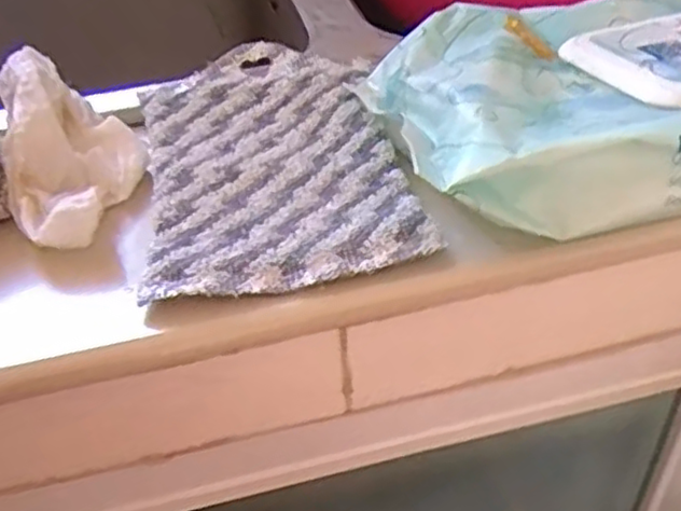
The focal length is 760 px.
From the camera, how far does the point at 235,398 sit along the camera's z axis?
24.2 cm

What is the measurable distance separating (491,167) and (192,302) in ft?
0.308

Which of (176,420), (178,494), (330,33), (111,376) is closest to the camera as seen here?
(111,376)

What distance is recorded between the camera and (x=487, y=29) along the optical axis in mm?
276

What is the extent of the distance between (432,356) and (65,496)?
0.437 feet

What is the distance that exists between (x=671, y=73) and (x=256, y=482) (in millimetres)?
203

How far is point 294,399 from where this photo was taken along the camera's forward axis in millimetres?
250

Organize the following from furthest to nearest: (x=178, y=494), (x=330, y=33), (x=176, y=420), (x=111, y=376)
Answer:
(x=330, y=33), (x=178, y=494), (x=176, y=420), (x=111, y=376)

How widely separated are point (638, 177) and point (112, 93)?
20.3 centimetres

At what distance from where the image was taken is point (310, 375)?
0.244 meters

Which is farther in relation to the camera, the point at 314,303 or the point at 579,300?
the point at 579,300

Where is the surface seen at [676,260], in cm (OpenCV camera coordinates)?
(11.3, 0.2, 25.5)

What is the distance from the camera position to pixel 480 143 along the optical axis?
0.215m

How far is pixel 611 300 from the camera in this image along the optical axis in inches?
10.26

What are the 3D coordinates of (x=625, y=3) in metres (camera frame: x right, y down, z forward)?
(0.115, -0.101, 0.305)

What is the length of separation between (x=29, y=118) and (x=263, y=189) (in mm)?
78

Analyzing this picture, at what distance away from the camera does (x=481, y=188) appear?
0.217 m

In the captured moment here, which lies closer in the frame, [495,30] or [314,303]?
[314,303]

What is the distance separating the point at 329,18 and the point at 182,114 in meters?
0.135

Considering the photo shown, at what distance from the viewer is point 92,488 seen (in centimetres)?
25.6

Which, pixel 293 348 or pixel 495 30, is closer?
pixel 293 348

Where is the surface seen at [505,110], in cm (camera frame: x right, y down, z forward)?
(4.9, -4.3, 22.6)

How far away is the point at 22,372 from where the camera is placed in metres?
0.210
